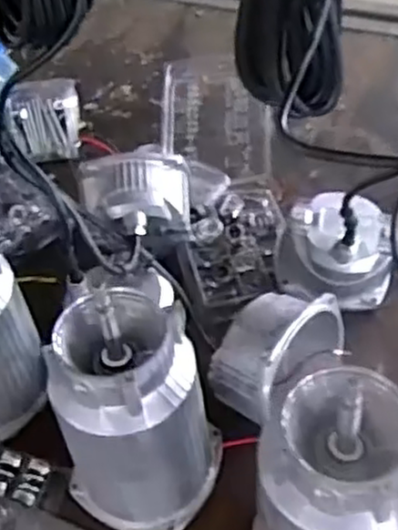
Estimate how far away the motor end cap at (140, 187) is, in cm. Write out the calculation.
Edge pixels: (79, 191), (189, 191)
True span ≈ 12.2 cm
Span in the image = 189 - 79 = 110 px
Focal length ≈ 710 px
Distance from the camera = focal length * true span / span in the image = 710 * 12.2 / 110 = 78.7 cm
